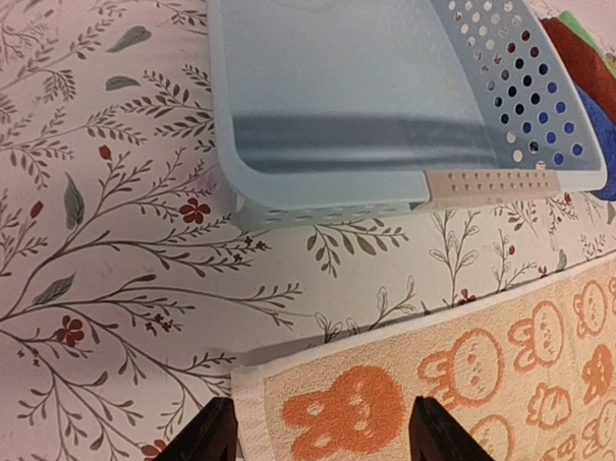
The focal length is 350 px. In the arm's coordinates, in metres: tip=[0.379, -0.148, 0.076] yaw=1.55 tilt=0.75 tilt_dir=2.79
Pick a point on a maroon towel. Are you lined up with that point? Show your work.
Maroon towel: at (586, 68)
Going straight down, the gripper lands at: (281, 379)
Gap right in the picture ≈ 0.250 m
Gap up in the picture ≈ 0.234 m
Picture right, in the arm's axes = (cos(yaw), sin(yaw)) = (cos(1.55), sin(1.55)) = (0.021, 1.000)
Picture up, in the arm's axes = (-sin(yaw), cos(yaw)) = (-1.000, 0.021)
Move = gap right * picture right + gap up * picture up = 0.250 * (0.021, 1.000) + 0.234 * (-1.000, 0.021) = (-0.229, 0.255) m
New position = tip + move = (0.379, -0.148) + (-0.229, 0.255) = (0.150, 0.107) m
Distance to move = sqrt((-0.229)^2 + 0.255^2) = 0.343 m
Lined up (within 0.02 m)? 0.343 >= 0.02, so no
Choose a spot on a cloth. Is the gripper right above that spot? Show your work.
Cloth: at (540, 368)
Going straight down, the gripper lands at: (281, 379)
Gap right in the picture ≈ 0.186 m
Gap up in the picture ≈ -0.012 m (measured parallel to the ground, though from here the point appears above the landing spot)
Picture right, in the arm's axes = (cos(yaw), sin(yaw)) = (cos(1.55), sin(1.55)) = (0.021, 1.000)
Picture up, in the arm's axes = (-sin(yaw), cos(yaw)) = (-1.000, 0.021)
Move = gap right * picture right + gap up * picture up = 0.186 * (0.021, 1.000) + (-0.012) * (-1.000, 0.021) = (0.016, 0.186) m
New position = tip + move = (0.379, -0.148) + (0.016, 0.186) = (0.395, 0.038) m
Distance to move = sqrt(0.016^2 + 0.186^2) = 0.187 m
Lined up (within 0.02 m)? 0.187 >= 0.02, so no
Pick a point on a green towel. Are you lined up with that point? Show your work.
Green towel: at (566, 17)
Going straight down, the gripper lands at: (281, 379)
Gap right in the picture ≈ 0.283 m
Gap up in the picture ≈ 0.331 m
Picture right, in the arm's axes = (cos(yaw), sin(yaw)) = (cos(1.55), sin(1.55)) = (0.021, 1.000)
Picture up, in the arm's axes = (-sin(yaw), cos(yaw)) = (-1.000, 0.021)
Move = gap right * picture right + gap up * picture up = 0.283 * (0.021, 1.000) + 0.331 * (-1.000, 0.021) = (-0.325, 0.290) m
New position = tip + move = (0.379, -0.148) + (-0.325, 0.290) = (0.054, 0.142) m
Distance to move = sqrt((-0.325)^2 + 0.290^2) = 0.436 m
Lined up (within 0.02 m)? 0.436 >= 0.02, so no
